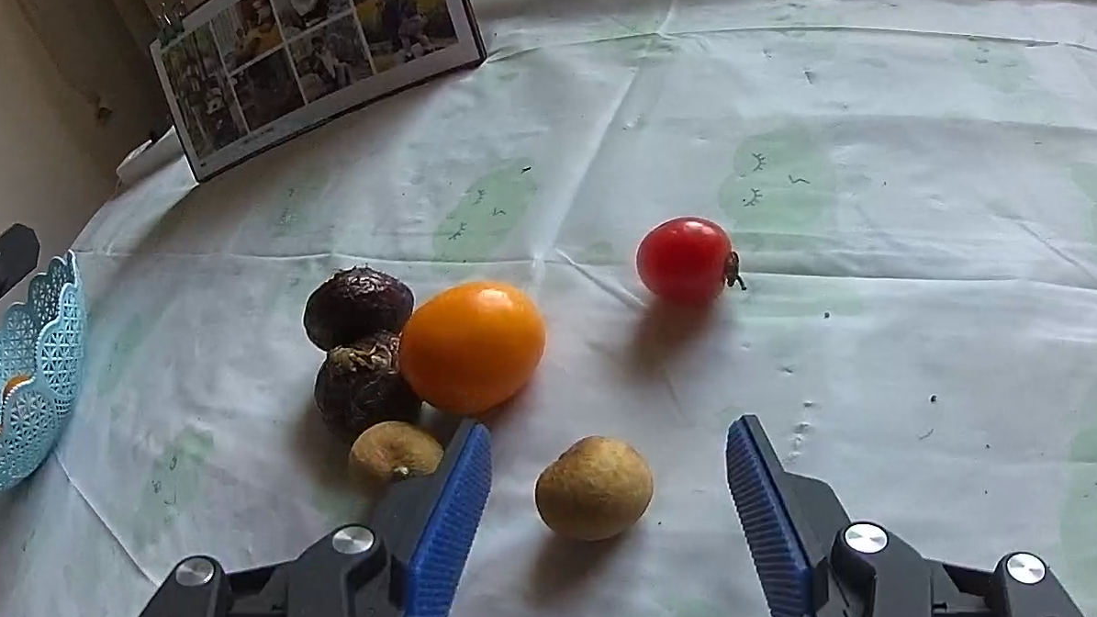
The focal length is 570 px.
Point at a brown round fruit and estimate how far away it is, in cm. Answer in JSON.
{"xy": [594, 488], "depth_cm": 12.4}
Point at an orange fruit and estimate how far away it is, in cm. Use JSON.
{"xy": [475, 346], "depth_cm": 15.3}
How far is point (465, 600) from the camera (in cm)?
12.9
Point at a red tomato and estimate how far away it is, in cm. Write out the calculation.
Pixel: (684, 261)
Opposite edges: (643, 285), (731, 241)
Size in the image = sqrt((731 - 643)**2 + (285 - 241)**2) = 98 px
Actual size ~ 3.0 cm
Distance = focal length * actual size / size in the image = 570 * 3.0 / 98 = 17.4 cm
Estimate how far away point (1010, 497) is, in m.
0.108
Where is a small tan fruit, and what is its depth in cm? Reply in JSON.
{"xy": [395, 454], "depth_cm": 14.2}
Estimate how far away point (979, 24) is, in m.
0.259
